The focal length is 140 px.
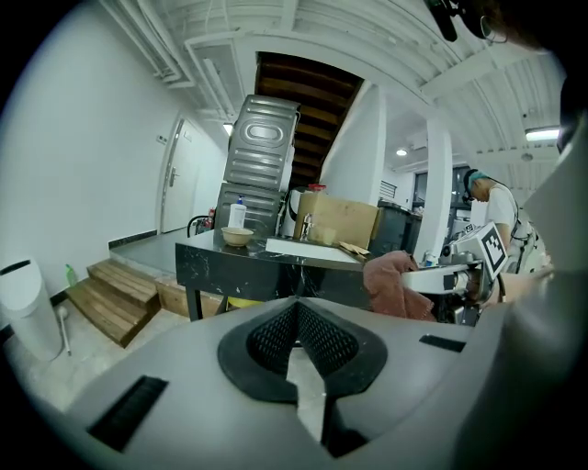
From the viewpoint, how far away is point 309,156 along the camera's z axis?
2.37 metres

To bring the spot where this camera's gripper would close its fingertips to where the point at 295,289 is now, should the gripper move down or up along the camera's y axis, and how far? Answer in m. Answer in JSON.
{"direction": "down", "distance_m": 0.133}

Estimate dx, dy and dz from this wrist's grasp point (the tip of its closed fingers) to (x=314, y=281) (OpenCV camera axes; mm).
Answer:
(57, 107, 328)

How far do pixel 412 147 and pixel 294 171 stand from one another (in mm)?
2971

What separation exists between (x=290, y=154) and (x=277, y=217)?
1.979ft

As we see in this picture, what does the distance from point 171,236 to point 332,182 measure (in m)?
2.90

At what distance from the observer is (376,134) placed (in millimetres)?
1131

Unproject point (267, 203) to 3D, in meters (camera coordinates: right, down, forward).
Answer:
(-0.222, -0.240, 1.112)

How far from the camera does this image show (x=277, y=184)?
109.6 cm

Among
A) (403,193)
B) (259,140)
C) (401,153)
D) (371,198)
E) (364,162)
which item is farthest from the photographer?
(403,193)

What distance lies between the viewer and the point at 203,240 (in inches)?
17.95

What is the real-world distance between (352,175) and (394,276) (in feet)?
5.58

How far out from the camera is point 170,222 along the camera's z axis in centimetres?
206.6

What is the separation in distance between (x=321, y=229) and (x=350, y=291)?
527 mm

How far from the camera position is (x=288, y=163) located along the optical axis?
3.834 feet

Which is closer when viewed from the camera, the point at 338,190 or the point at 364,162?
the point at 364,162

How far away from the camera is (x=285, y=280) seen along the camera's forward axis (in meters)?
0.42

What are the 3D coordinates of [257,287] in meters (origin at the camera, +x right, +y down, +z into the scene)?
(-0.118, 0.176, 0.416)

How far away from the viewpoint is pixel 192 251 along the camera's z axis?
0.37 metres

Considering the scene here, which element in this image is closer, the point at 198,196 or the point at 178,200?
the point at 178,200

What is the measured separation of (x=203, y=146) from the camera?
2518mm

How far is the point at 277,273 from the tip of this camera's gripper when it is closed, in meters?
0.32

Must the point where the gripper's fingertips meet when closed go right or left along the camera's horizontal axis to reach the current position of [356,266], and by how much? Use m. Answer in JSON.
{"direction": "right", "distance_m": 0.234}

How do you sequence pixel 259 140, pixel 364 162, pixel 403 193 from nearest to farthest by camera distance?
pixel 259 140
pixel 364 162
pixel 403 193

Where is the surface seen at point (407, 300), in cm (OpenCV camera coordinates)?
(13.9, 8.4, 13.4)

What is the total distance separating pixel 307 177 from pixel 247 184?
78.18 inches

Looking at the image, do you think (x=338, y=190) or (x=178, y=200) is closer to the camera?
(x=338, y=190)
